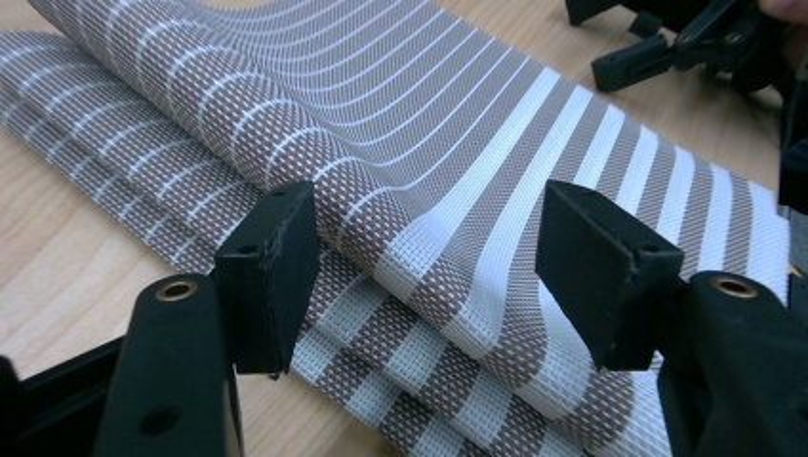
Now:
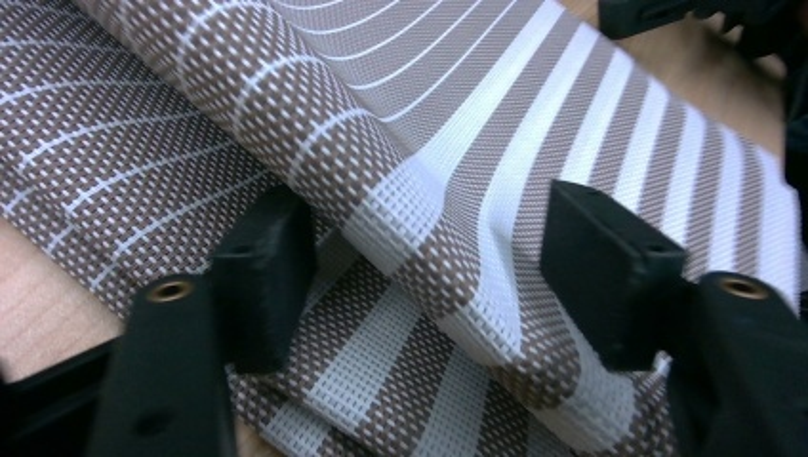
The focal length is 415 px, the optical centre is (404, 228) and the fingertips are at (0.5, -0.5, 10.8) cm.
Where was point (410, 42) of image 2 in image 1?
[426, 121]
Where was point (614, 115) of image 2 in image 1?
[606, 165]
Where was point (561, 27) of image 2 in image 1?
[557, 92]
